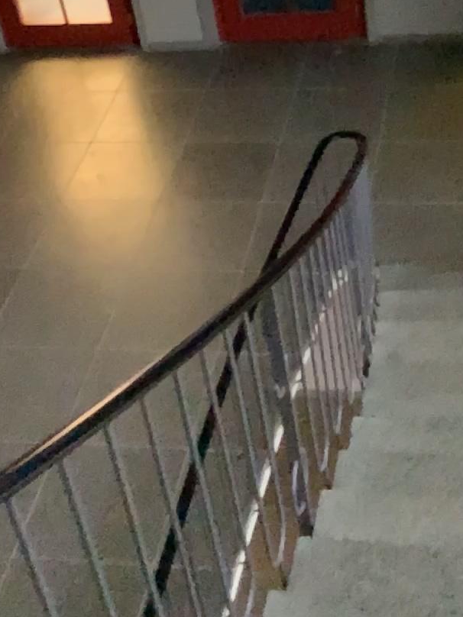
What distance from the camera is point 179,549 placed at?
245 cm

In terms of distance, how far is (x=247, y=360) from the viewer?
2942mm

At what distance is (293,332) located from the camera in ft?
11.8

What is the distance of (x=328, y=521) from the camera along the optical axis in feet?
11.3

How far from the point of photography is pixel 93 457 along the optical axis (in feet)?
6.66

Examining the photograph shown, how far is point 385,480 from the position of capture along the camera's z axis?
3.75 meters

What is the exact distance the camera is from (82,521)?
197 centimetres
